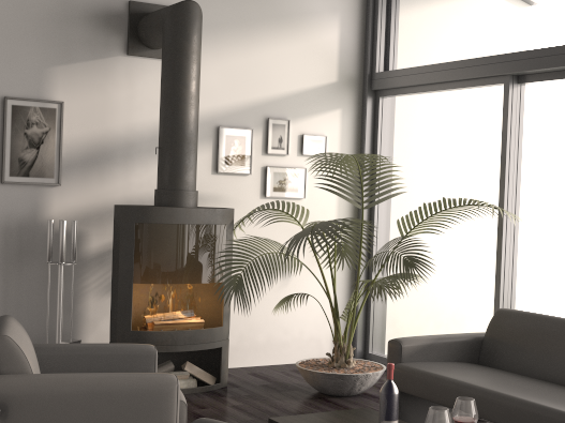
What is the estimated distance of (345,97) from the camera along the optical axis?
7705mm

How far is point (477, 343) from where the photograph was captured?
18.8ft

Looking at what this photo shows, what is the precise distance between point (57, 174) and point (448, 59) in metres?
3.58

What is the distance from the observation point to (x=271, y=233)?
742cm

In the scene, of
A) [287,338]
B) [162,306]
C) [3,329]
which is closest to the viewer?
[3,329]

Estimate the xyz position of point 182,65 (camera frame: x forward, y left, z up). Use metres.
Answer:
(6.29, 0.66, 0.96)

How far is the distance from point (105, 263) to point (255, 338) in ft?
4.47

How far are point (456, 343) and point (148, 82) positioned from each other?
2.90 metres

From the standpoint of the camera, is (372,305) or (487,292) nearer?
(372,305)

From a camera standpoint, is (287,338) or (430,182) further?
(430,182)

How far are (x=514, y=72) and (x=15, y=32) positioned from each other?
10.9ft

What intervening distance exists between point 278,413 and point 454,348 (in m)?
1.15

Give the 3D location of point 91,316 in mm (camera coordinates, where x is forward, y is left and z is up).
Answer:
(6730, 1340, -739)

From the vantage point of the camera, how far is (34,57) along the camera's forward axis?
6462 millimetres

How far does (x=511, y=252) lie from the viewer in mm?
6447

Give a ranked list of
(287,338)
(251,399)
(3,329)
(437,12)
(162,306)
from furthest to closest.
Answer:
1. (437,12)
2. (287,338)
3. (162,306)
4. (251,399)
5. (3,329)

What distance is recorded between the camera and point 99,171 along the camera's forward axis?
6.71 m

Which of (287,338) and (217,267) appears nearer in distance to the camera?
(217,267)

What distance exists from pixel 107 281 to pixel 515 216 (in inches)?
114

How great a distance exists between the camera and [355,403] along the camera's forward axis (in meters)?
6.22

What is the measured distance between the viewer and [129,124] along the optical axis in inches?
268

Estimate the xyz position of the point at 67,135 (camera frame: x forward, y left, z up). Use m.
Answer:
(6.59, 1.48, 0.52)

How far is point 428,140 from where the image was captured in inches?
320
